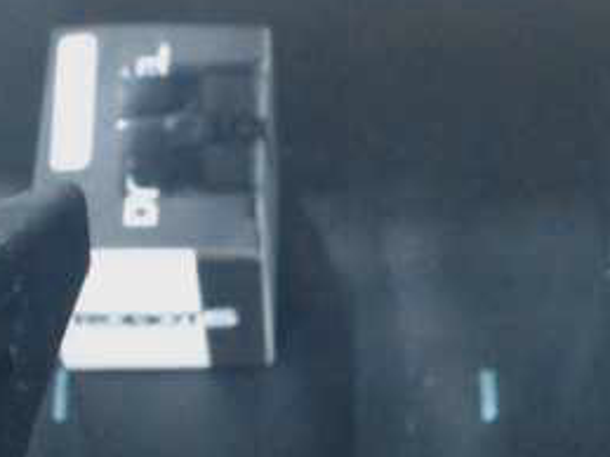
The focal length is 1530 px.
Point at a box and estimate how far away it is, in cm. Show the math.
Position in the image: (156, 123)
Edge pixels: (153, 25), (160, 367)
Size in pixels = sqrt((160 - 153)^2 + (367 - 25)^2) = 342 px
Physical size: about 7.8 cm
Depth = focal length * physical size / size in pixels = 1530 * 7.8 / 342 = 34.9 cm
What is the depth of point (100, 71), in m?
0.334
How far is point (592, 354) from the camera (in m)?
0.360
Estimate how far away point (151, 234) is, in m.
0.312
